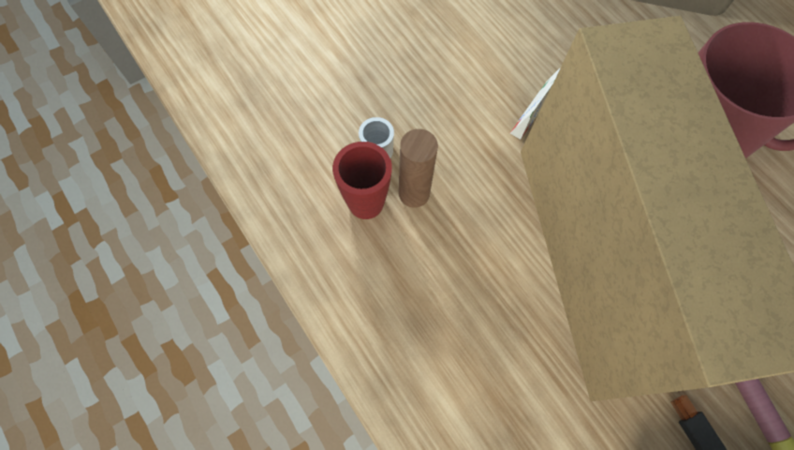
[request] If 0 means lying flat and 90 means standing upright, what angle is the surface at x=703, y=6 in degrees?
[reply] About 90 deg.
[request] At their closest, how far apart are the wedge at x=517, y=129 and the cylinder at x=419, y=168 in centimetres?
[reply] About 9.8 cm.
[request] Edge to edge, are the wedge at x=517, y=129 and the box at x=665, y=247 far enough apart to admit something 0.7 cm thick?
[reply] Yes.
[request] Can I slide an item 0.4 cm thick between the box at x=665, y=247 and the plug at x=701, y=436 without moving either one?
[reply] Yes.
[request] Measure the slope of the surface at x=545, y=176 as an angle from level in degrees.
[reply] About 90 deg.
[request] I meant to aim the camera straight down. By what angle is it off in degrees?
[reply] About 21 deg.
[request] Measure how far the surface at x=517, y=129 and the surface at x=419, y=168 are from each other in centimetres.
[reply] About 13.9 cm.
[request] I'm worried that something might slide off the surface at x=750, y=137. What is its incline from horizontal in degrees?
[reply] About 90 deg.
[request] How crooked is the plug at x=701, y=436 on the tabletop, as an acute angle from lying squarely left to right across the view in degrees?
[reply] About 64 deg.
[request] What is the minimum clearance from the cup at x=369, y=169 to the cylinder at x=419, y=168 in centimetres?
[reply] About 0.7 cm.
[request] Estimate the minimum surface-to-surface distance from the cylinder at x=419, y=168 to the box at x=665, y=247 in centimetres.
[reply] About 9.2 cm.
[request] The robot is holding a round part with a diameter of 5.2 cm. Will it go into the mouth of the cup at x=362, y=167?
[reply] No.
